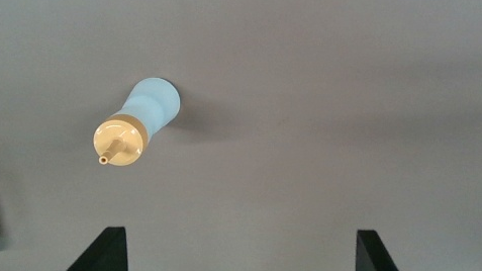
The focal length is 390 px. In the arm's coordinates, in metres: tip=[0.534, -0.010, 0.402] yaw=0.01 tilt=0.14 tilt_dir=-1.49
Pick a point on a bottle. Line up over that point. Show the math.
Bottle: at (136, 123)
Going straight down, the gripper lands at: (256, 66)
Offset right in the picture ≈ -0.125 m
Offset up in the picture ≈ -0.032 m
Picture right, in the arm's axes = (cos(yaw), sin(yaw)) = (cos(0.01), sin(0.01)) = (1.000, 0.010)
Picture up, in the arm's axes = (-sin(yaw), cos(yaw)) = (-0.010, 1.000)
Move = offset right × picture right + offset up × picture up = -0.125 × (1.000, 0.010) + (-0.032) × (-0.010, 1.000) = (-0.125, -0.033) m
Target = tip + move = (0.534, -0.010) + (-0.125, -0.033) = (0.409, -0.043) m
Distance to move = √((-0.125)² + (-0.033)²) = 0.129 m
Lined up already (within 0.02 m)? 0.129 ≥ 0.02, so no
